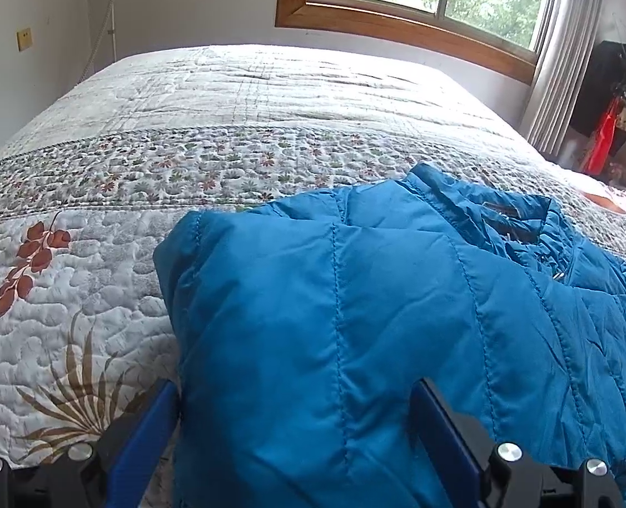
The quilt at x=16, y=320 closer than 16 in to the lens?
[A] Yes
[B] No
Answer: [A] Yes
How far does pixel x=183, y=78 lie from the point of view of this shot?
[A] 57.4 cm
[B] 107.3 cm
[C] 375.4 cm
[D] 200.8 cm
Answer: [A] 57.4 cm
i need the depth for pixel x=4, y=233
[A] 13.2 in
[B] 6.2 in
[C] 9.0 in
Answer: [C] 9.0 in
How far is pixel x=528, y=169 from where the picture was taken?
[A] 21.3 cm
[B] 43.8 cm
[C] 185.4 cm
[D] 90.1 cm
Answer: [B] 43.8 cm
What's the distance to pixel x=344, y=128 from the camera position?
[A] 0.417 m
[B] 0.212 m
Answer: [A] 0.417 m
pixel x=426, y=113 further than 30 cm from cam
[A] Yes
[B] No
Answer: [A] Yes
